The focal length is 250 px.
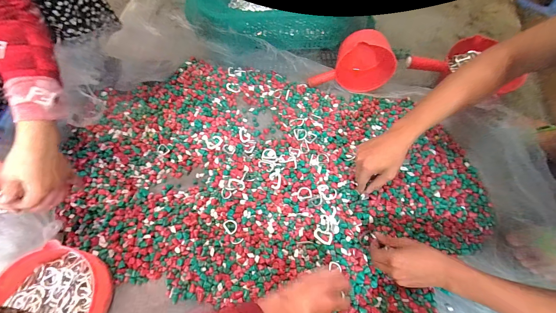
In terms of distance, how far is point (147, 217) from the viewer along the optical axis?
57.6 centimetres

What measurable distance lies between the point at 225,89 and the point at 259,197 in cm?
33.3

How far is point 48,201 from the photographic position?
425 millimetres

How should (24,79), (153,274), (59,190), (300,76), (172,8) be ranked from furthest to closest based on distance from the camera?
(172,8)
(300,76)
(153,274)
(59,190)
(24,79)

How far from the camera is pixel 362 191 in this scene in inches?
21.43

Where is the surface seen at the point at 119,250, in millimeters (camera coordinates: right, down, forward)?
(-344, 203, 541)

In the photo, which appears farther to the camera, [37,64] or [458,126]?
[458,126]

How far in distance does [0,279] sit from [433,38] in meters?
1.202

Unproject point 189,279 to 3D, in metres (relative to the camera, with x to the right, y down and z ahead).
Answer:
(-0.188, 0.261, 0.532)

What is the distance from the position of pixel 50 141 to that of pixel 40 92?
0.253 feet

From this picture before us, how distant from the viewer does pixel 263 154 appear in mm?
631

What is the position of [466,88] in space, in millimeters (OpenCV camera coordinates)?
(353, -128, 468)

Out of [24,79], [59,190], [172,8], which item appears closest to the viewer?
[24,79]

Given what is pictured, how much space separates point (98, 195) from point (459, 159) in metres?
0.880

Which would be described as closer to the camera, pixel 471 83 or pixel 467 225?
pixel 471 83

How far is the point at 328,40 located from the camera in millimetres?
754

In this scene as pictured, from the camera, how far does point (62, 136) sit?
640mm

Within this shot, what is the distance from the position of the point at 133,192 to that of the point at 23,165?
9.73 inches

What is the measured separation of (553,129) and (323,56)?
0.602m

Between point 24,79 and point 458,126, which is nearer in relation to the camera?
point 24,79

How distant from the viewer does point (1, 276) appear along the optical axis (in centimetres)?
45.9

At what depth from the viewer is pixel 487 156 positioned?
63.9 cm

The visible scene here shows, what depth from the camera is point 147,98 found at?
69.3 centimetres
